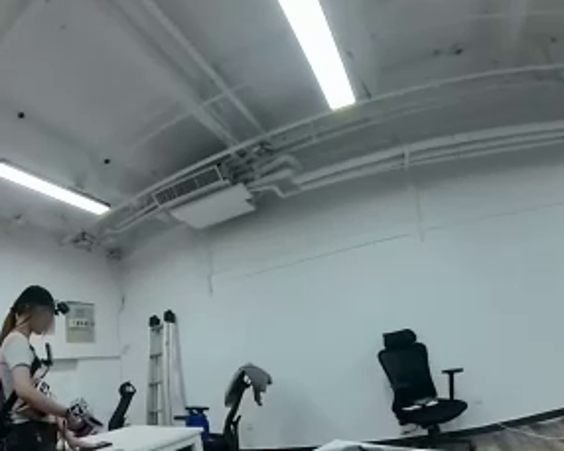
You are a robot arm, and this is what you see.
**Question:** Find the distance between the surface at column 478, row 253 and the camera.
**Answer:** 259 centimeters

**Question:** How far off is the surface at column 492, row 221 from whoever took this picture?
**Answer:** 264 centimeters

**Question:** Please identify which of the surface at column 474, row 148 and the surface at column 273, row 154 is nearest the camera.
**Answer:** the surface at column 474, row 148

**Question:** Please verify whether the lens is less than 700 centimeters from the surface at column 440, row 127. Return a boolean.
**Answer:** true

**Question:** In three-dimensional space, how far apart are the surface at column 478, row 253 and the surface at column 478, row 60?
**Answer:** 217 centimeters

